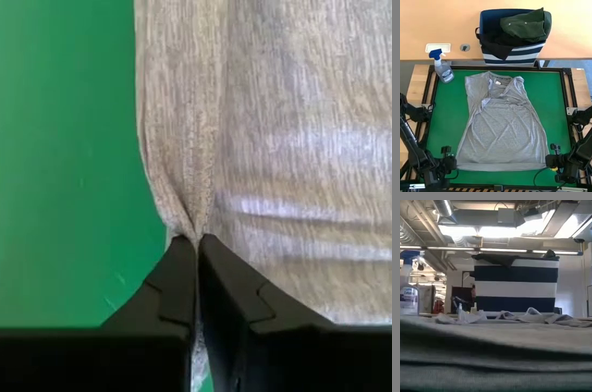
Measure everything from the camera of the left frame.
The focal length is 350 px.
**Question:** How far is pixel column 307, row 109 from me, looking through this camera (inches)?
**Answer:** Pixel column 307, row 109 sits about 6.1 in away.

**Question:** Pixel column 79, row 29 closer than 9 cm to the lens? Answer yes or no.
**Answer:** No.

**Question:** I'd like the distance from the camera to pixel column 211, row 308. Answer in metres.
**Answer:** Somewhere near 0.087 m.

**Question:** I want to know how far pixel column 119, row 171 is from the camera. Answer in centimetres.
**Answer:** Depth: 16.3 cm.

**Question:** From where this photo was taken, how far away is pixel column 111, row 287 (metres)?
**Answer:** The camera is 0.162 m from pixel column 111, row 287.

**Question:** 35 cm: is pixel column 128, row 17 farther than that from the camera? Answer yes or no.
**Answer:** No.

